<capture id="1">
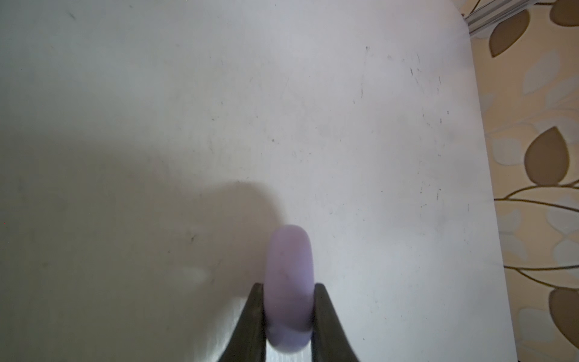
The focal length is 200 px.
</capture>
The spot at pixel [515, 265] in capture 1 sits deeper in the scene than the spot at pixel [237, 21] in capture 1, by 322 mm.
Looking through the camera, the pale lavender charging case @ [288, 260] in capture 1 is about 79 mm away.
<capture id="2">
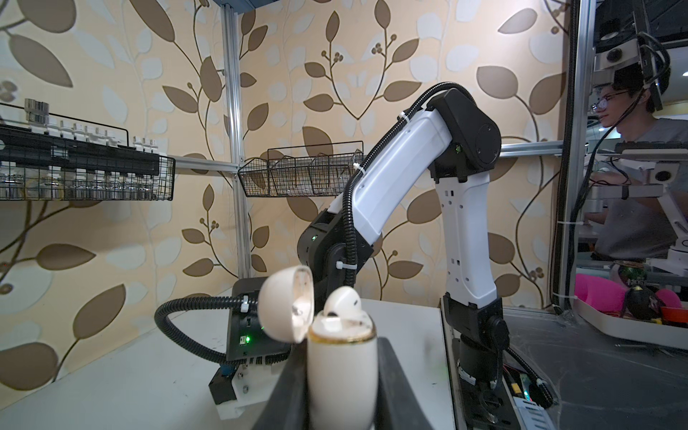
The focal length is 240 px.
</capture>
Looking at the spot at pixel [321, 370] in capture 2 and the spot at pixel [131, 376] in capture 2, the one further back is the spot at pixel [131, 376] in capture 2.
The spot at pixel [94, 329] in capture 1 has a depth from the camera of 75 mm.
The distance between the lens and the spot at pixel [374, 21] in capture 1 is 222 mm.
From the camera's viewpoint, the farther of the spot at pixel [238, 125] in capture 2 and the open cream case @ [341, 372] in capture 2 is the spot at pixel [238, 125] in capture 2.
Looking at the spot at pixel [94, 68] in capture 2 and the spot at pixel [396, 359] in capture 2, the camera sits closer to the spot at pixel [396, 359] in capture 2.
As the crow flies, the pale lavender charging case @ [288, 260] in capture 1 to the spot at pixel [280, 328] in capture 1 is 22 mm.
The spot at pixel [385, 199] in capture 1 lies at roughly 191 mm from the camera.
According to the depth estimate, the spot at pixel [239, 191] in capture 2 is 920 mm from the camera.
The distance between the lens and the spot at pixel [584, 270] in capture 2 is 643 mm.
